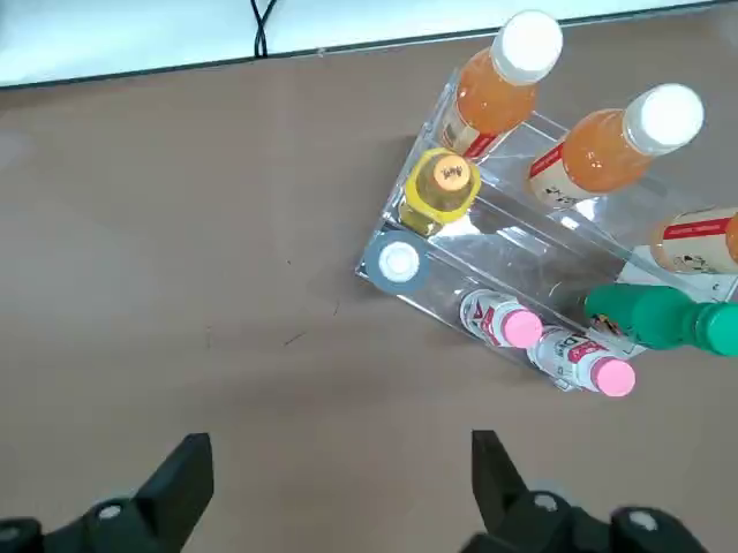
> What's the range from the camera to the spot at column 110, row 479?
0.669 m
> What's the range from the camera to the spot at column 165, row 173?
0.660 m
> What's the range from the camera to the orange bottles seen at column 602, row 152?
0.318 m
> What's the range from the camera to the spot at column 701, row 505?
0.645 m
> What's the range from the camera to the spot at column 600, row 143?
0.317 m
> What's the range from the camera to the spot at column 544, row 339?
0.592 m
